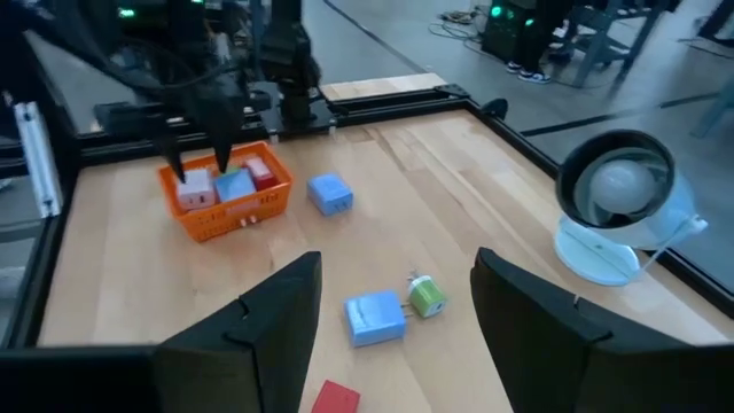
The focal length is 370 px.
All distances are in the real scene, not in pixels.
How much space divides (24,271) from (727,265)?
7.921 ft

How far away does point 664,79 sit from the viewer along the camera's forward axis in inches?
134.92

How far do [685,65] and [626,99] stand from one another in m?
1.382

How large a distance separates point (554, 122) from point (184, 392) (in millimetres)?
3014

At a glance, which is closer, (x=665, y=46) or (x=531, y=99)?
(x=531, y=99)

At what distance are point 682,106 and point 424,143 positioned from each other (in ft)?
11.318

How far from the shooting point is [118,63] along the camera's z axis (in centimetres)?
33.2

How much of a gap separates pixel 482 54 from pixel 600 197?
3620 millimetres

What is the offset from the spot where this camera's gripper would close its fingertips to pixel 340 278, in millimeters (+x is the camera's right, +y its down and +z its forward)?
(-41, 70, 335)

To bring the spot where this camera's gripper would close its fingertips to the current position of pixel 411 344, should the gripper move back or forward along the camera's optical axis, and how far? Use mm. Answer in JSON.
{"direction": "forward", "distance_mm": 277}

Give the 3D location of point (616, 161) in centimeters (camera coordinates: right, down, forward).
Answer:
(27.7, -4.7, 40.8)

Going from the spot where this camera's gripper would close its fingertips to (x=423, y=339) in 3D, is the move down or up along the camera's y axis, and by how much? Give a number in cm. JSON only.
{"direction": "down", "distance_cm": 12.4}

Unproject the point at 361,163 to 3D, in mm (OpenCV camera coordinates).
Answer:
(-6, -67, 628)

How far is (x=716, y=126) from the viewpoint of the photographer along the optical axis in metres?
2.764

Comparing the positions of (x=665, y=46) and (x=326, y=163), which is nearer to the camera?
(x=326, y=163)

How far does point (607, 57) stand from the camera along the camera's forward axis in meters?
3.215

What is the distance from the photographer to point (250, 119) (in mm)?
673

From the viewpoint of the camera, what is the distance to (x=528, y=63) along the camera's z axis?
3.305m

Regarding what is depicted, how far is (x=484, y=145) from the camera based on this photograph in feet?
2.293

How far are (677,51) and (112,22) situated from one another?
5.466 m

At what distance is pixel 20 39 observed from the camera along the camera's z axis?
452mm

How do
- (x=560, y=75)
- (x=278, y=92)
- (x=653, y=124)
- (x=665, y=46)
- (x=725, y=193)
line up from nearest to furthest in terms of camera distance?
(x=278, y=92)
(x=725, y=193)
(x=653, y=124)
(x=560, y=75)
(x=665, y=46)

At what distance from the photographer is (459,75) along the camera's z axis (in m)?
3.189

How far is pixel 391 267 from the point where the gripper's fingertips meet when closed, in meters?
0.359

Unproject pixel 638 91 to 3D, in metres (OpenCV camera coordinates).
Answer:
(2.354, -0.966, 3.183)

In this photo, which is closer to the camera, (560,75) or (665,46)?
(560,75)

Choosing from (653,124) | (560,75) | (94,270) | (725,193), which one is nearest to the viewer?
(94,270)
